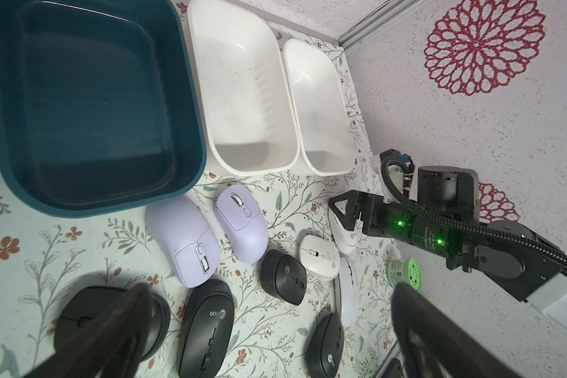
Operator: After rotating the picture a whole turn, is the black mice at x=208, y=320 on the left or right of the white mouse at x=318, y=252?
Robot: left
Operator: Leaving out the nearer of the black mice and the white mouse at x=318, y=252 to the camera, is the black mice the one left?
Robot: no
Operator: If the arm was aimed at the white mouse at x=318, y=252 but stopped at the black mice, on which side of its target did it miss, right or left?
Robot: left
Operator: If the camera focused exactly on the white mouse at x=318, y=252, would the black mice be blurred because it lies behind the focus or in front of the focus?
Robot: in front of the focus
